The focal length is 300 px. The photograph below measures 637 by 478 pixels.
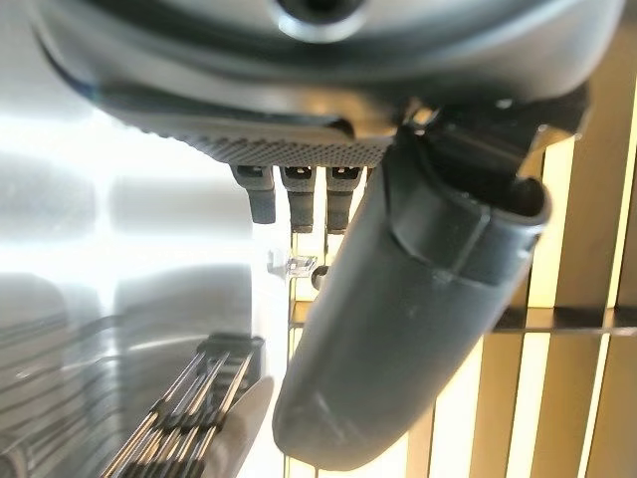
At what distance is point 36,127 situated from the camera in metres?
0.21

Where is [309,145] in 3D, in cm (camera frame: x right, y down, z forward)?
(-0.6, -2.8, 7.8)

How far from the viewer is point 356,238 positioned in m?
0.07

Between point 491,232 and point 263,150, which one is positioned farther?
point 263,150

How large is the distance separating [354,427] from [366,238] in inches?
2.11

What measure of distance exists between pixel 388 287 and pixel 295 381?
0.165 feet

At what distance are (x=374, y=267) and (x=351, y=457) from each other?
0.07 m

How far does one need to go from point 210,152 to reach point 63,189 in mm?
226

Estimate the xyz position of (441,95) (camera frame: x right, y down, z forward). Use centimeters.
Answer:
(2.0, -2.9, 5.5)

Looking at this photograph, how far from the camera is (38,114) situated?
20.6 centimetres

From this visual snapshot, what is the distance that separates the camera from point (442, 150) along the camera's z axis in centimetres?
5.8

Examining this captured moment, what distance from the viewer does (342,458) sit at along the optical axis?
0.303 ft

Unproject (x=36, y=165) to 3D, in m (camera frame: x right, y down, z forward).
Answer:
(-0.211, -0.063, 0.215)

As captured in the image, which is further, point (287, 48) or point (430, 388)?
point (430, 388)

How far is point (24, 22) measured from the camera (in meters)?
0.26

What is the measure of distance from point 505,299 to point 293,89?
0.06m

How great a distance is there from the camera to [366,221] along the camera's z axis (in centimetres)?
6.5

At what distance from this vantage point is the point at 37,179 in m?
0.22

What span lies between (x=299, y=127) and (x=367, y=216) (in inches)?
1.01

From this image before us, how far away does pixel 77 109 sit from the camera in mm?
224

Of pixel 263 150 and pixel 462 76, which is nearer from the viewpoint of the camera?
pixel 462 76
